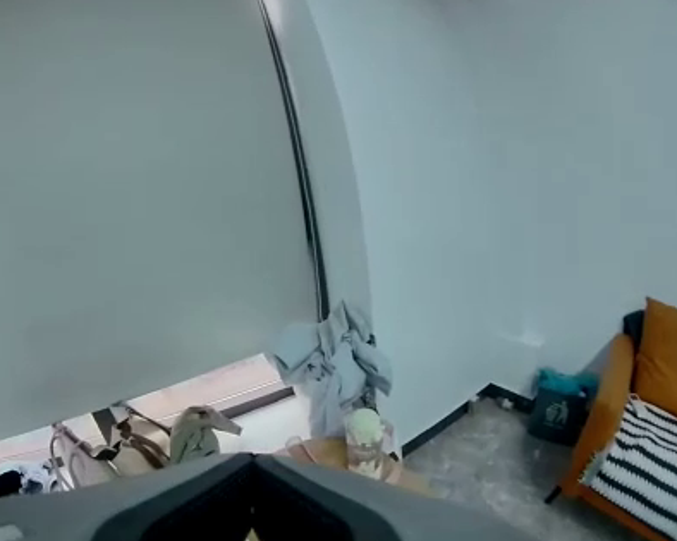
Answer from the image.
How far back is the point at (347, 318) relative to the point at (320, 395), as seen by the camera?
15.4 cm

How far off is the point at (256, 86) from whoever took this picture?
85.4 cm

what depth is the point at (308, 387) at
74.8 cm

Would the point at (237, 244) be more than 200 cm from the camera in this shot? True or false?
False

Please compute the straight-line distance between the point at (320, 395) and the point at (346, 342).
17.2 cm

